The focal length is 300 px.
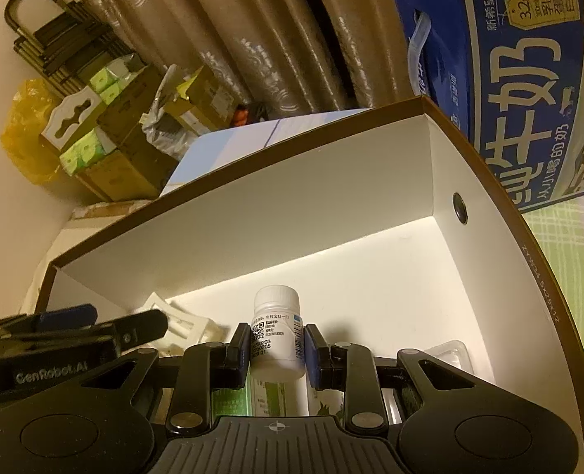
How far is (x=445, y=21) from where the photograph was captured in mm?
112

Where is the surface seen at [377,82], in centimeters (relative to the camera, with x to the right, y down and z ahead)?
(36.5, -65.3, 115.3)

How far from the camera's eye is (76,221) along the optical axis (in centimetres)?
120.5

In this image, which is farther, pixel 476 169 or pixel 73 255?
pixel 73 255

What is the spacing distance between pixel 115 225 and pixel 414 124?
221 millimetres

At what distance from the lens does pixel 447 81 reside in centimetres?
14.6

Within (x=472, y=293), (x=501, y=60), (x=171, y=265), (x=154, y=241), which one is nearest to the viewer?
(x=501, y=60)

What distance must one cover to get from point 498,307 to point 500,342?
24 mm

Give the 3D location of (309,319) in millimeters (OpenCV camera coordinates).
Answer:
(14, 64, 233)

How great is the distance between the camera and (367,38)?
997mm

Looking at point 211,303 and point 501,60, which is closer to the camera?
point 501,60

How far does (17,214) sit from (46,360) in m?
1.535

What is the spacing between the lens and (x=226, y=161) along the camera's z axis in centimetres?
40.6

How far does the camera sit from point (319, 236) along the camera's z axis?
246 mm

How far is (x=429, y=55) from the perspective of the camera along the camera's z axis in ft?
0.493

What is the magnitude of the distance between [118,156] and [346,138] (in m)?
0.913

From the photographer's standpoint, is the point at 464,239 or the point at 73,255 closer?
the point at 464,239

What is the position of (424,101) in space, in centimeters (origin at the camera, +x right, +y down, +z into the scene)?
(7.7, -7.9, 15.5)

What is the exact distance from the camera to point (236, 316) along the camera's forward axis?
0.259 meters

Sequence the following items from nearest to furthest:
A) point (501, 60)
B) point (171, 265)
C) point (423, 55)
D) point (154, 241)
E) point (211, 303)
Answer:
point (501, 60) < point (423, 55) < point (154, 241) < point (171, 265) < point (211, 303)

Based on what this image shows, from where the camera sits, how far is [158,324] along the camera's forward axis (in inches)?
6.60

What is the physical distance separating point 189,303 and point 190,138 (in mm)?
717

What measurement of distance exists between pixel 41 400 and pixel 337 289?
215mm
